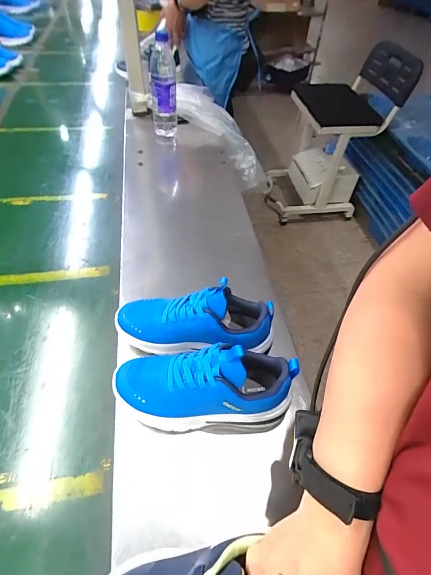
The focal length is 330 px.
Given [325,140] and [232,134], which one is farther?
[325,140]

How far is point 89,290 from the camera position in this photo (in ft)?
1.915

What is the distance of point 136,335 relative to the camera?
461 millimetres

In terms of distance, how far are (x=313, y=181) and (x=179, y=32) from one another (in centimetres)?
91.6

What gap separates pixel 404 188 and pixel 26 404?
1.588 metres

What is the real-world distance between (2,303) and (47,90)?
79.7 centimetres

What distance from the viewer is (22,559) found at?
35.6 centimetres

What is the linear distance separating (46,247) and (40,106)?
65.2 centimetres

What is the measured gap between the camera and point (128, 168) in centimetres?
77.9

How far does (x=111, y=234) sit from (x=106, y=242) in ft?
0.069

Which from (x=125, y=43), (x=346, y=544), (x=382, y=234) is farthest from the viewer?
(x=382, y=234)

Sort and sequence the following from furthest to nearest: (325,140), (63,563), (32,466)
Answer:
(325,140)
(32,466)
(63,563)

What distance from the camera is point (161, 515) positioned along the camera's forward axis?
369 mm

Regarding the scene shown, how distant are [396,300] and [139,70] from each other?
36.12 inches

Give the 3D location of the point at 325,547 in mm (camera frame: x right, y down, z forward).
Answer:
(84, 200, 252)

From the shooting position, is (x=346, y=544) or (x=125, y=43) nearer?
(x=346, y=544)

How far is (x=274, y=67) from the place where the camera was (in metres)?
2.429

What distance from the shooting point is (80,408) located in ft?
1.507

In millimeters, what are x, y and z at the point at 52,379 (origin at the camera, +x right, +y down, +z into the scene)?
(-238, 134, 482)

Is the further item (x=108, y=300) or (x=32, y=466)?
(x=108, y=300)

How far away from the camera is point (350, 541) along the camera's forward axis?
250 millimetres

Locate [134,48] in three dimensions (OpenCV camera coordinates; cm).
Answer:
(-20.8, -61.2, 84.2)

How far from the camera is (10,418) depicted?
445mm
